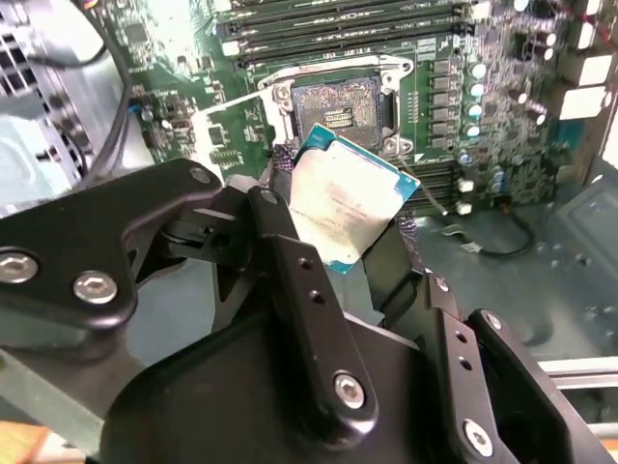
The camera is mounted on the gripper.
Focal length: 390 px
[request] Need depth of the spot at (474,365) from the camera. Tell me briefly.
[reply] About 8.5 cm from the camera.
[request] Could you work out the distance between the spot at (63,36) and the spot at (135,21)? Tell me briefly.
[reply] Looks like 6.0 cm.
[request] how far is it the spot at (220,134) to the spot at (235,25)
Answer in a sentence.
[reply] That's roughly 7.7 cm.
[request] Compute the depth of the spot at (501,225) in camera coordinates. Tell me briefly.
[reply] Approximately 29.0 cm.
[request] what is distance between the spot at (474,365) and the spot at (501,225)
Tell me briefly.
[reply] Around 23.5 cm, point to point.
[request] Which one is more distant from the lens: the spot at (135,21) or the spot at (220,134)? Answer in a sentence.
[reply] The spot at (220,134) lies farther out.
